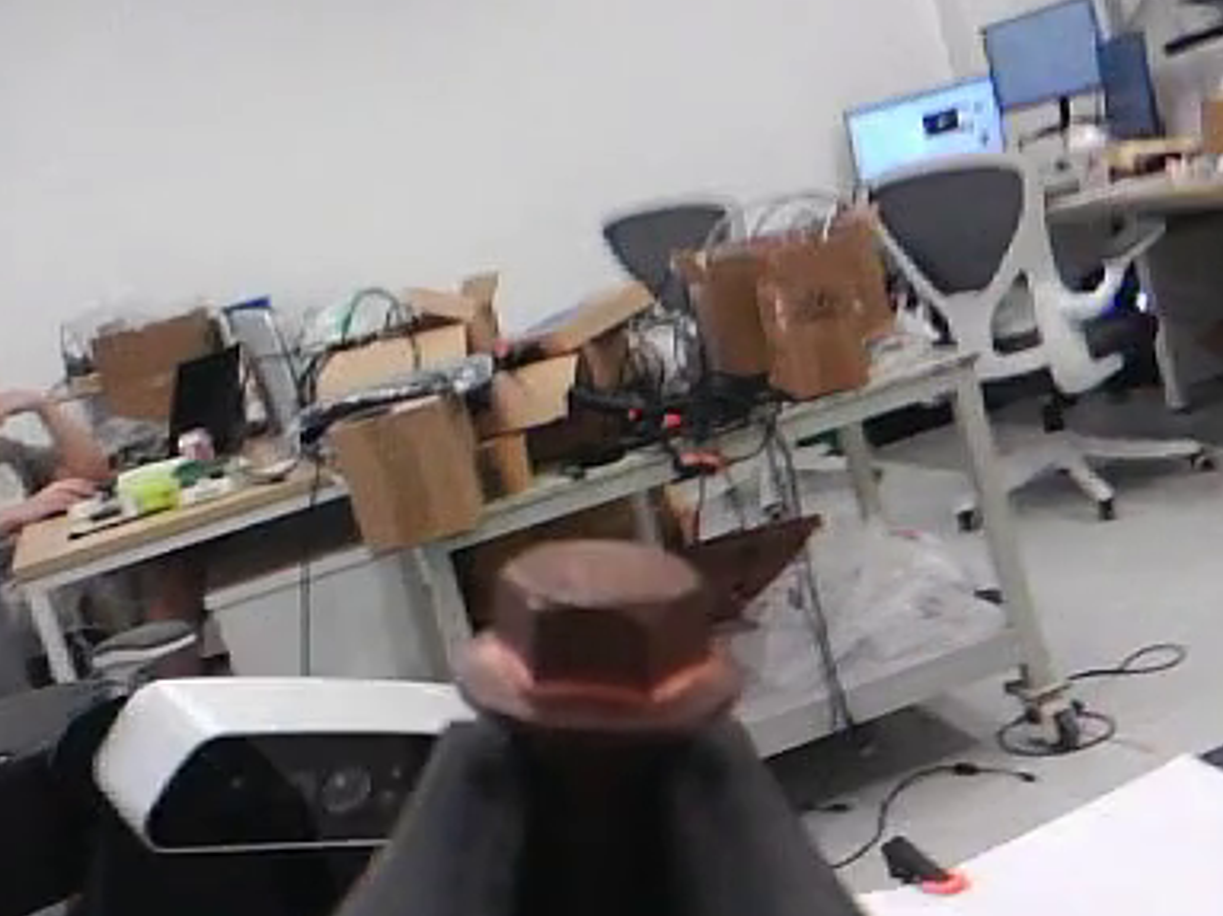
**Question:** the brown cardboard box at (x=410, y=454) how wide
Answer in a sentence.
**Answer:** I'd say 18.4 cm.

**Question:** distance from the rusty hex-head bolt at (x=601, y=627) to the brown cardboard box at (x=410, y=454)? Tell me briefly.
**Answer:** approx 214.6 cm

